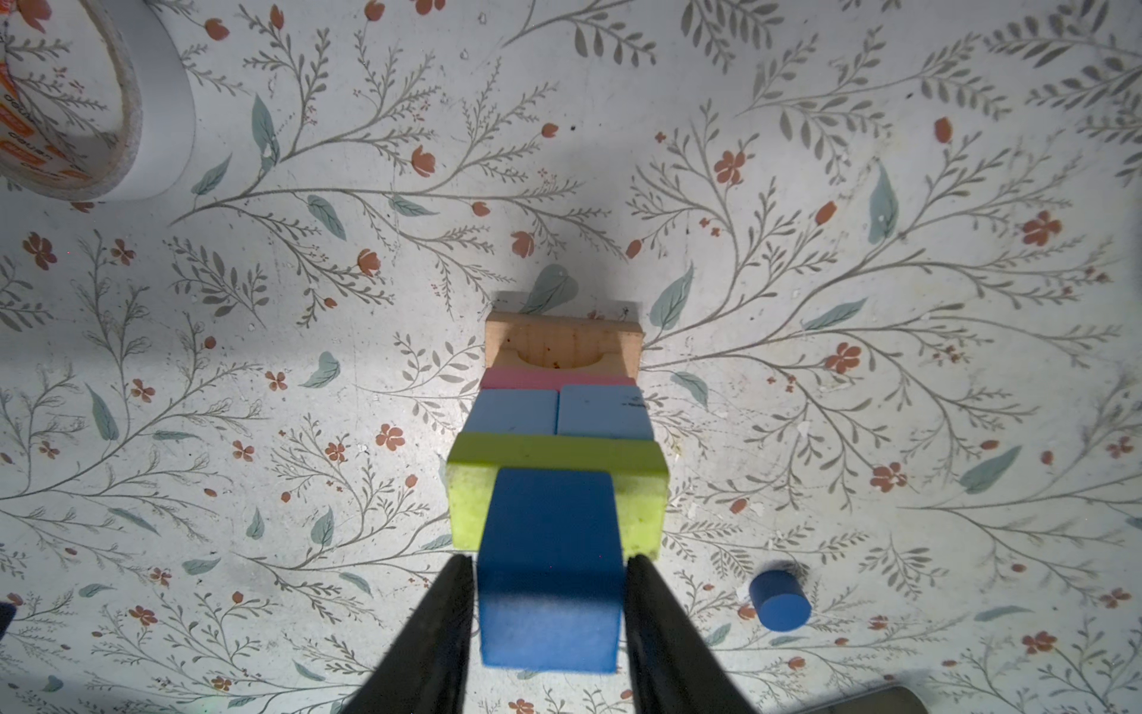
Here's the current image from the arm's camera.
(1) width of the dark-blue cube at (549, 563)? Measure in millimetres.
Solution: 30 mm
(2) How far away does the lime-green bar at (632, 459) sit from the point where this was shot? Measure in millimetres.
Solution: 109 mm
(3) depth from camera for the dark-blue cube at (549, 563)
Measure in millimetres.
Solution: 81 mm
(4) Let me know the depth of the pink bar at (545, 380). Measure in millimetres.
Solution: 156 mm
